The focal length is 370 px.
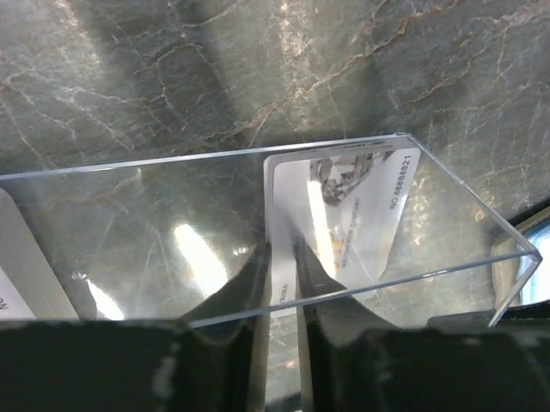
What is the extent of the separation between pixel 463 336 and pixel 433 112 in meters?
0.118

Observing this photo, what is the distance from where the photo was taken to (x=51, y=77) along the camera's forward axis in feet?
0.319

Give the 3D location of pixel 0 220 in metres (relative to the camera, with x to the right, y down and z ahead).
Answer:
(-0.079, 0.004, 0.109)

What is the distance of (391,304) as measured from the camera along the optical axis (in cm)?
21.3

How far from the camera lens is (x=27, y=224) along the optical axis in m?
0.123

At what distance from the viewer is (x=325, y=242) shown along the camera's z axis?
0.154m

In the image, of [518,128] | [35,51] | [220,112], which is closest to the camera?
[35,51]

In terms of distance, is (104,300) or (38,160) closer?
(38,160)

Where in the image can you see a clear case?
[468,219]

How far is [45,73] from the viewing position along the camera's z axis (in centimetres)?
9.6

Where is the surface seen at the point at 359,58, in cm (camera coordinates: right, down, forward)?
(2.6, -4.5, 11.3)

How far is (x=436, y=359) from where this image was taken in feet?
0.100

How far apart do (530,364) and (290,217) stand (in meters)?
0.115

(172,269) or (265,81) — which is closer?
(265,81)

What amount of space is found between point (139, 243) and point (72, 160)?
1.55 inches

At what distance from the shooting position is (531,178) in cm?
17.1

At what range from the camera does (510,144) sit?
0.501ft

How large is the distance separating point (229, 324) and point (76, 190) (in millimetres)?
75
